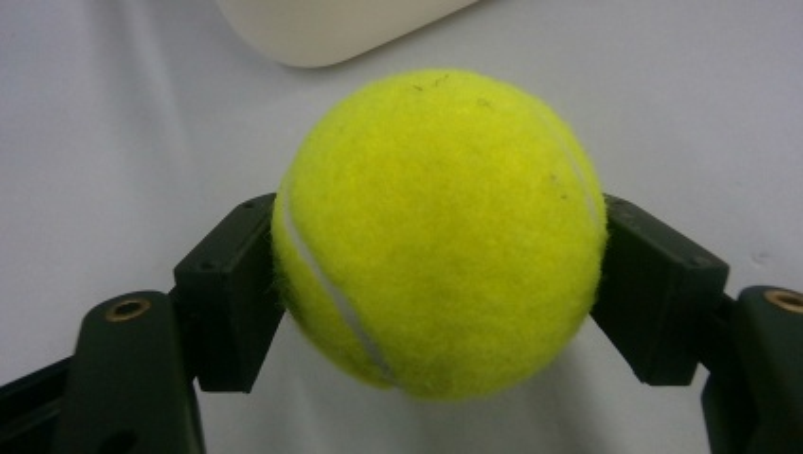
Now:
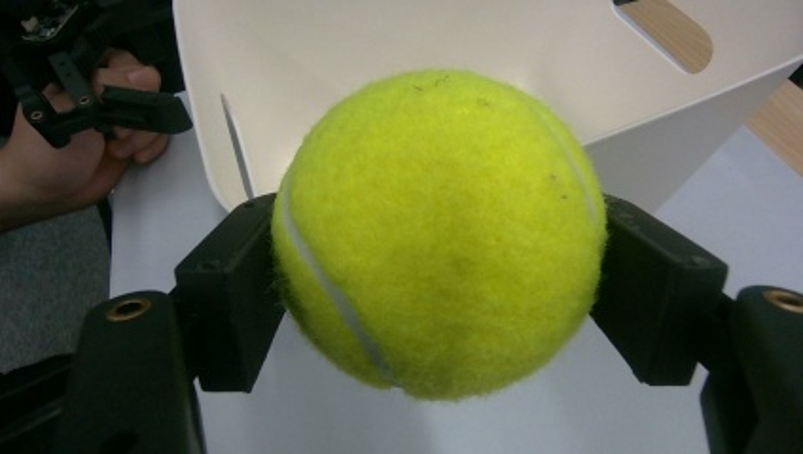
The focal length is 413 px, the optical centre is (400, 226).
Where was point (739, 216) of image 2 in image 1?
out of view
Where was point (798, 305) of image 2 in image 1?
on the gripper
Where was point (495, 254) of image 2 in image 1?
moved
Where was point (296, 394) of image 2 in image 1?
[234, 173]
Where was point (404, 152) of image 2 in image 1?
moved
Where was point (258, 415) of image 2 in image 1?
[174, 211]
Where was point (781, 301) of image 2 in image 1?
on the gripper
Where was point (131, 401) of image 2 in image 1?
on the gripper
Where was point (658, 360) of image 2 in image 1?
on the gripper
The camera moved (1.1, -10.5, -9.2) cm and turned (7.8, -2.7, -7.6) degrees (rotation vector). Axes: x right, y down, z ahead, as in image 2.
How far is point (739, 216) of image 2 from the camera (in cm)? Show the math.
In image 1: out of view, so can't triangulate
Estimated depth ≈ 28.7 cm
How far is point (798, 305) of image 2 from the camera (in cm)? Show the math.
In image 1: it moves with the camera, so can't triangulate
Estimated depth ≈ 6.5 cm
